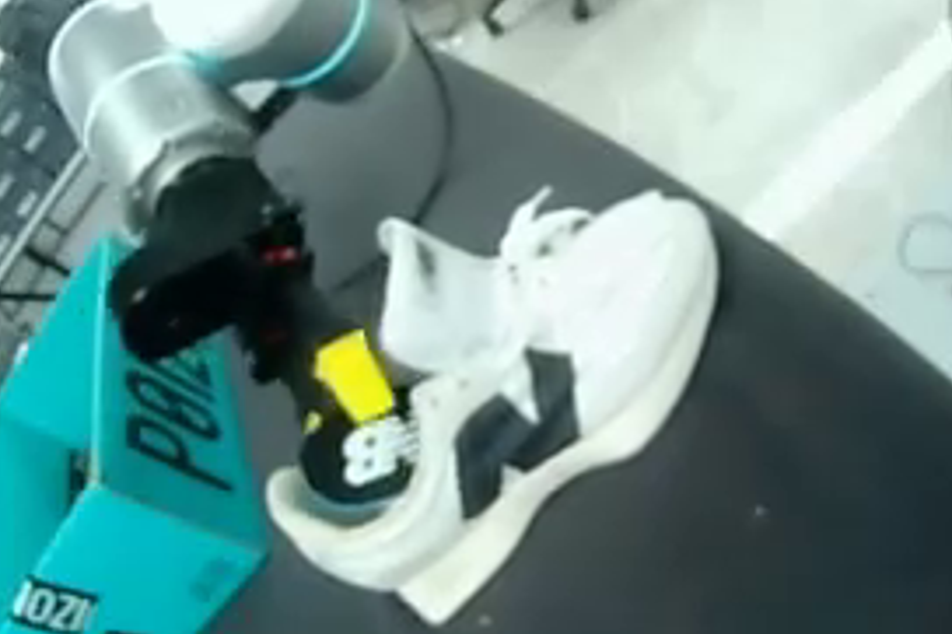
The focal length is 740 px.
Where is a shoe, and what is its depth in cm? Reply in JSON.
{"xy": [554, 345], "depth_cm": 37.2}
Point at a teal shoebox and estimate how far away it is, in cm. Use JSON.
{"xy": [117, 509], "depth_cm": 42.0}
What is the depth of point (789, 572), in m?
0.335
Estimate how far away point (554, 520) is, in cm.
41.3
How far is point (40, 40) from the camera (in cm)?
183.5
